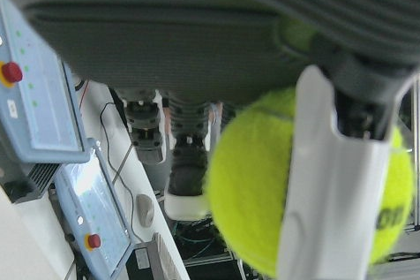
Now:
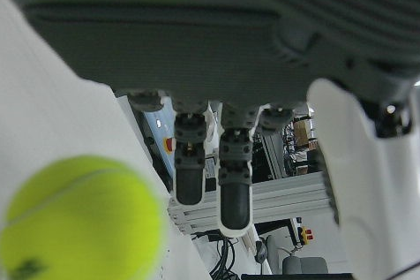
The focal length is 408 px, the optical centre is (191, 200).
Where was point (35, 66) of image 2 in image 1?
out of view
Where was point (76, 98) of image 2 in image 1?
out of view
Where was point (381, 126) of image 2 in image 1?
on the gripper
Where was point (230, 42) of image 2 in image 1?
on the gripper
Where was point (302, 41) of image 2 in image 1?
on the gripper
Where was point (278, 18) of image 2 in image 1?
on the gripper
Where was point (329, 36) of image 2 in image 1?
on the gripper
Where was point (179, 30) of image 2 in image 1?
on the gripper
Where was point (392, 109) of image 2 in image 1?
on the gripper
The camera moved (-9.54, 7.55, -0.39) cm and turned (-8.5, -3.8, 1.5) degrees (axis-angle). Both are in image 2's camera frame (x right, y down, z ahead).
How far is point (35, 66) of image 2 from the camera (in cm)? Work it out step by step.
In image 1: out of view, so can't triangulate
Estimated depth ≈ 42.8 cm
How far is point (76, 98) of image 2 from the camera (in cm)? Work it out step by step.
In image 1: out of view, so can't triangulate
Estimated depth ≈ 48.8 cm
